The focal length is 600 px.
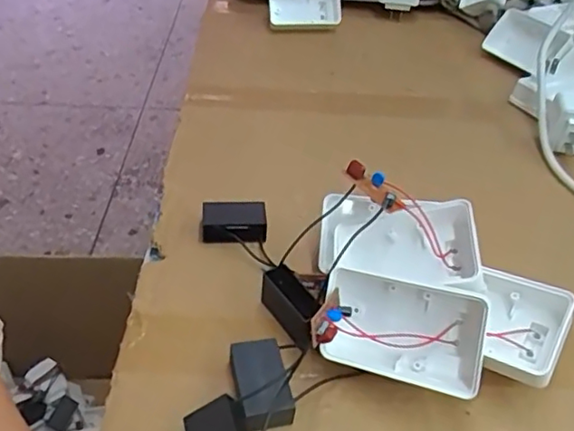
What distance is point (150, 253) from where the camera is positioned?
0.436 m

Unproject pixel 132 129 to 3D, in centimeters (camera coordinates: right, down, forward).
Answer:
(-49.9, -27.7, 190.6)

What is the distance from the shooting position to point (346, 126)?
1.968 feet

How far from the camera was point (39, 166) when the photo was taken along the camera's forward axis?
171.8cm

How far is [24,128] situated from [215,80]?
1425mm

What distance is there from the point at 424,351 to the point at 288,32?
51.0cm

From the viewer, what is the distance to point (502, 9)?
2.441ft

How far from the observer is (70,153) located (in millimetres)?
1780

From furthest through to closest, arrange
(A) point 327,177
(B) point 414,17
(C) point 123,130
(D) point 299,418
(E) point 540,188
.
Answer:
(C) point 123,130
(B) point 414,17
(A) point 327,177
(E) point 540,188
(D) point 299,418

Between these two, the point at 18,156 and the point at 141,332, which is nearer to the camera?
the point at 141,332

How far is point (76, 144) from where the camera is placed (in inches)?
72.88

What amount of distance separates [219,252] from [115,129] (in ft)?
5.238

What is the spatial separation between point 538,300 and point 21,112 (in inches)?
75.07

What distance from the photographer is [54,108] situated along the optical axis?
6.474 ft

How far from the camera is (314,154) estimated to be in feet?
2.107

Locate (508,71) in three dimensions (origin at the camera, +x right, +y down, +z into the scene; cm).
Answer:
(25.2, -16.4, 68.7)

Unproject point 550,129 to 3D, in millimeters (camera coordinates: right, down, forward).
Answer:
(242, -80, 559)

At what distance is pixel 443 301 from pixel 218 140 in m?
0.406

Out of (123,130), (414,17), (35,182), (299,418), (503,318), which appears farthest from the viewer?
(123,130)

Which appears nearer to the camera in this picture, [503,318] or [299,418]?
[299,418]

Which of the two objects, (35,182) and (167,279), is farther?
(35,182)

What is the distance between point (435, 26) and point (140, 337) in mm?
613

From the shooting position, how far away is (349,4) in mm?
815
